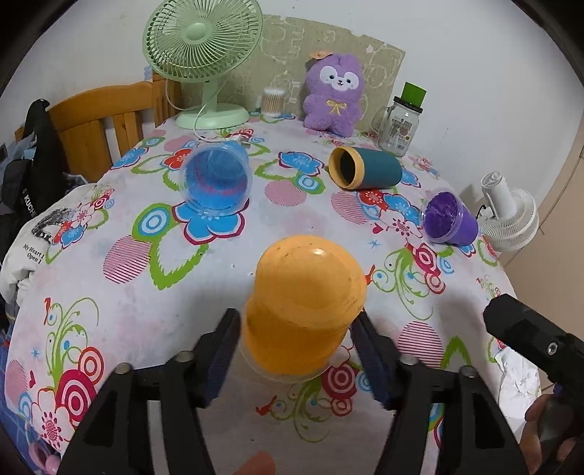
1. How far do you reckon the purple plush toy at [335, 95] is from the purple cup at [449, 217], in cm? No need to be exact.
Somewhere around 34 centimeters.
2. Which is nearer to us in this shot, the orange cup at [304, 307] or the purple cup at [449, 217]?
Going with the orange cup.
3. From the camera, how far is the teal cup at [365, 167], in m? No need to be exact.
Maybe 0.27 meters.
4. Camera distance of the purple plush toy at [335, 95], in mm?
394 millimeters.
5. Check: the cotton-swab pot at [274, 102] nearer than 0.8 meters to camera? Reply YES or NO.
YES
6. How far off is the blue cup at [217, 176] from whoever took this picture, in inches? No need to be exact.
10 inches.
